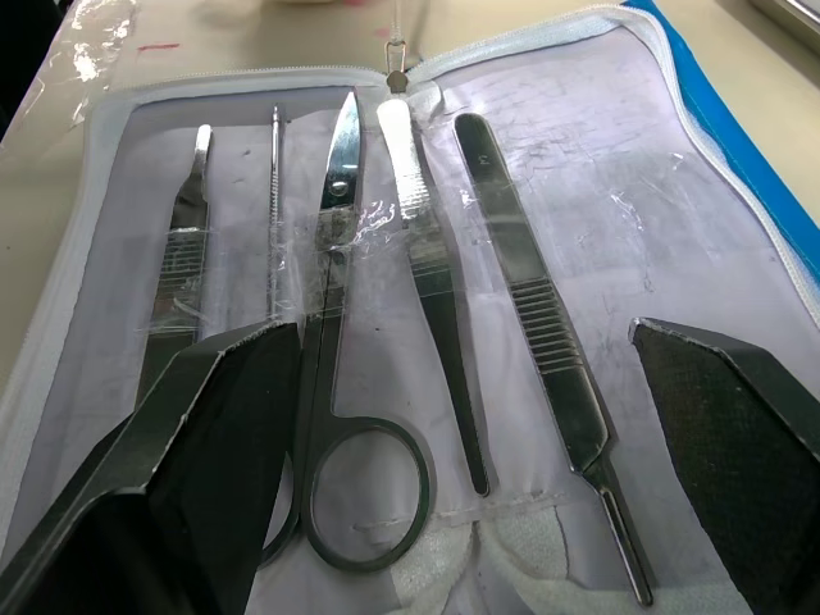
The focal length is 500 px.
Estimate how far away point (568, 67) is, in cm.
15.6
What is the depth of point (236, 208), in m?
0.134
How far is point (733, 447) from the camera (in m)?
0.070
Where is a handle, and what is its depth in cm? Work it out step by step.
Location: (346, 428)
Edge pixels: (363, 572), (368, 418)
Apparent span = sqrt((368 - 363)^2 + (572 - 418)^2) = 154 px
Actual span: about 2.7 cm
Distance = focal length * actual span / apparent span = 500 * 2.7 / 154 = 8.8 cm
